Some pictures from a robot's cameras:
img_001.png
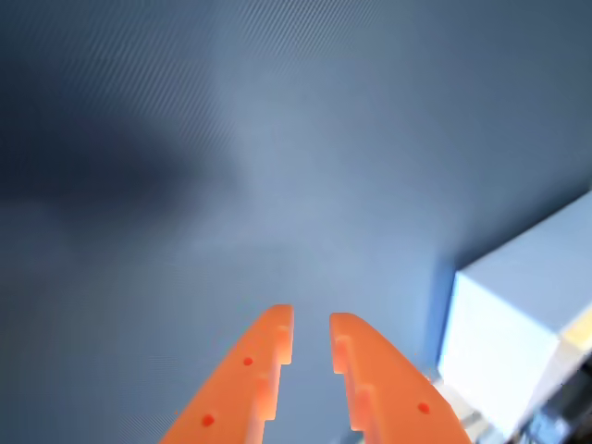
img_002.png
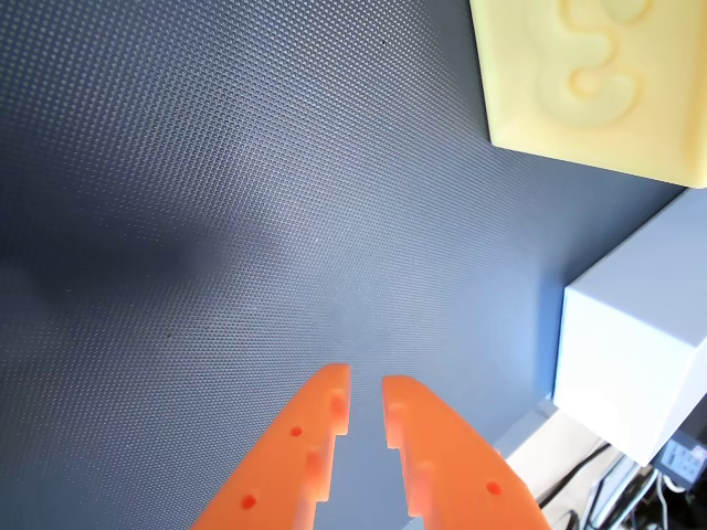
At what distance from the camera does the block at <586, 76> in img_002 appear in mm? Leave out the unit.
149
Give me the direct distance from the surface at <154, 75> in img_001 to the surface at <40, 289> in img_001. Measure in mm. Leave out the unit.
108
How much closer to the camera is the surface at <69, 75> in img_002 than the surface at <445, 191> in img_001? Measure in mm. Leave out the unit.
147
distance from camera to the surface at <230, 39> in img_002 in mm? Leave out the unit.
137
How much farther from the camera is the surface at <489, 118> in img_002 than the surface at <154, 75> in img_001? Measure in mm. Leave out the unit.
74
